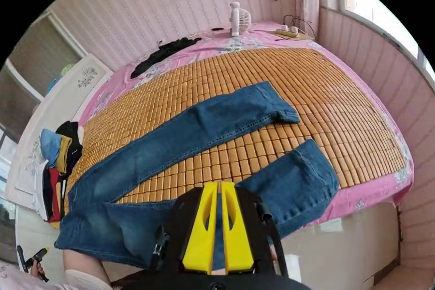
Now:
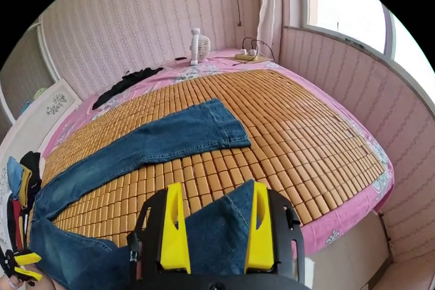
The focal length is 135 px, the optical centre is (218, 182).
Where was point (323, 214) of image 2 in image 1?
[355, 184]
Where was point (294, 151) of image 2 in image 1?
[337, 130]
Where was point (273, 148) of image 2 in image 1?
[322, 125]
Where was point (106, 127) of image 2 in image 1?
[156, 93]
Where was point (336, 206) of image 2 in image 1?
[365, 181]
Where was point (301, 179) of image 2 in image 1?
[341, 154]
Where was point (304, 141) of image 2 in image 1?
[345, 124]
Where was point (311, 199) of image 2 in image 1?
[348, 171]
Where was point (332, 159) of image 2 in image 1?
[365, 143]
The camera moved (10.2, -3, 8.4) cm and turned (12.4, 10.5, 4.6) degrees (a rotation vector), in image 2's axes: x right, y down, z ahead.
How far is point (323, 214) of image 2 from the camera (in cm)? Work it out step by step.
Match in image 1: (355, 184)
Lens distortion: too large to triangulate
Estimated depth ≈ 23.5 cm
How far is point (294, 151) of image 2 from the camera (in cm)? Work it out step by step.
Match in image 1: (337, 130)
Lens distortion: too large to triangulate
Estimated depth ≈ 32.5 cm
